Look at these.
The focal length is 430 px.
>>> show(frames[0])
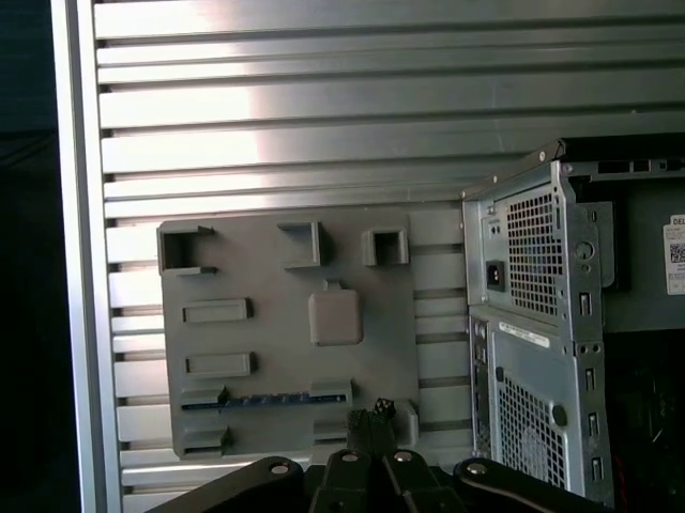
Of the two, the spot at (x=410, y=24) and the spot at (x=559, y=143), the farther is the spot at (x=410, y=24).
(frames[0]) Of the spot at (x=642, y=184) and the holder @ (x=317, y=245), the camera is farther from the holder @ (x=317, y=245).
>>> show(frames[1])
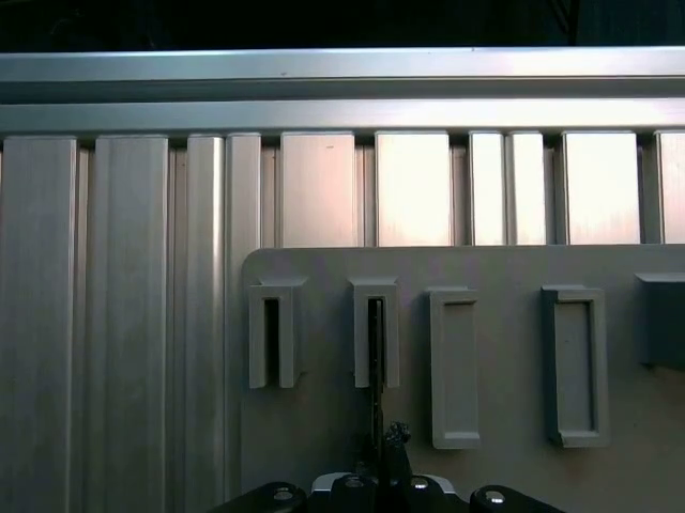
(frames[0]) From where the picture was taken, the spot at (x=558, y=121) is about 15 in away.
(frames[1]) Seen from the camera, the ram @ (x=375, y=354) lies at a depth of 6 in.
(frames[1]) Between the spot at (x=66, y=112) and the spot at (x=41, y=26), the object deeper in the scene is the spot at (x=41, y=26).
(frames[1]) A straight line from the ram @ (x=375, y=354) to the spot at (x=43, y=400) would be 5 in long.
